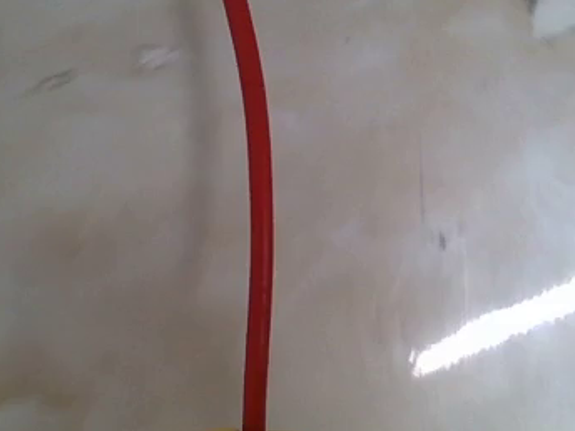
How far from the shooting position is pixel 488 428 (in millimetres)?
112

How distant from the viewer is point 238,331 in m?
0.107

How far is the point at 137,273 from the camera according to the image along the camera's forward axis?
0.105 meters

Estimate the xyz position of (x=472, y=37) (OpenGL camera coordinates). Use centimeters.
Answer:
(2.8, 2.7, -10.3)

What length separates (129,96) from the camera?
10.1 cm

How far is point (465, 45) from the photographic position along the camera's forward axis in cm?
10.3

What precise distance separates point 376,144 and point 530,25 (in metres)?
0.029

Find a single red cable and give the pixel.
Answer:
[254, 191]

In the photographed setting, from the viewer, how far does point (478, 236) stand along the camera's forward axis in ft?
0.352

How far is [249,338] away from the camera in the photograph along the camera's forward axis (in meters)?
0.103

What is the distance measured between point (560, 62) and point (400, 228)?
3.5cm

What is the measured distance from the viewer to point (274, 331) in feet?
0.353

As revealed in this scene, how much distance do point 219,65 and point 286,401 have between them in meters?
0.056

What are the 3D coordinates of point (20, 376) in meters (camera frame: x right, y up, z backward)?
(-0.045, -0.027, -0.107)
